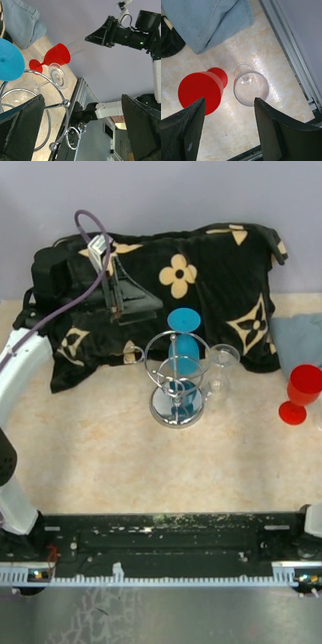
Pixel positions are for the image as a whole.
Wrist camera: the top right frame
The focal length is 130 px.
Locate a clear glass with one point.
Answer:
(250, 87)

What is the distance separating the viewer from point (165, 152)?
2.29 inches

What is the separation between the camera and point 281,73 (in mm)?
408

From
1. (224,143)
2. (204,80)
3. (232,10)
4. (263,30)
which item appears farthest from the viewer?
(224,143)

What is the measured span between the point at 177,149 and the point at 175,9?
1.212 ft

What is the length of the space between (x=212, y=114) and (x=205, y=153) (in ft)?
0.48

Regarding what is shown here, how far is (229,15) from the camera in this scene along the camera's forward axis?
330mm

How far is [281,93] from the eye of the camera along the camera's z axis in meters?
0.42

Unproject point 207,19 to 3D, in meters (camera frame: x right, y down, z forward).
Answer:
(-0.089, -0.158, 0.335)

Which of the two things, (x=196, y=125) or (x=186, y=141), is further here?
(x=196, y=125)

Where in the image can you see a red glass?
(201, 92)

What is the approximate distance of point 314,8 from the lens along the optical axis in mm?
288

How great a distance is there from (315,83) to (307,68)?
0.06 meters

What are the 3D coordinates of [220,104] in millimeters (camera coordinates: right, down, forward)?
(-66, 76, 416)

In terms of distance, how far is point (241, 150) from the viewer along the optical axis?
1.463 feet

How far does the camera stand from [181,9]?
33.1cm

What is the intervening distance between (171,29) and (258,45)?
0.25 m

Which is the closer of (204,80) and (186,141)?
(186,141)

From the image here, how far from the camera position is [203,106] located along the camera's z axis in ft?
0.45
